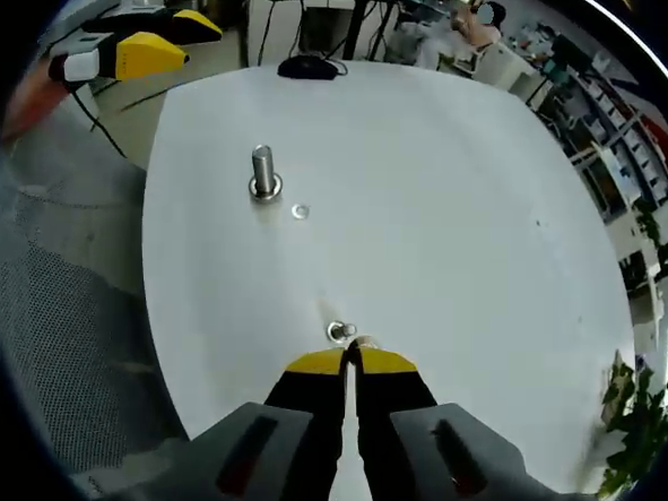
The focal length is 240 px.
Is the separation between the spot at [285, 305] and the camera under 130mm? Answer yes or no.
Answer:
no
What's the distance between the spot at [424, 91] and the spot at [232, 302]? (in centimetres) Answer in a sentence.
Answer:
The actual distance between the spot at [424, 91] and the spot at [232, 302] is close to 53.0cm.
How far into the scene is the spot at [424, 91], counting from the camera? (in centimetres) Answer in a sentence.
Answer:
Measured from the camera, the spot at [424, 91] is 40.9cm away.
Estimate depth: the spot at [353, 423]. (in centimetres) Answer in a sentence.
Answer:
In this image, the depth of the spot at [353, 423] is roughly 17.6cm.
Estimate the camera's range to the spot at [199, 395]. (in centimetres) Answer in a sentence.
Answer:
The distance between the lens and the spot at [199, 395] is 16.5cm.
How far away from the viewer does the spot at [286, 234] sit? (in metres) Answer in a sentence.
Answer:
The spot at [286, 234] lies at roughly 0.237m from the camera.
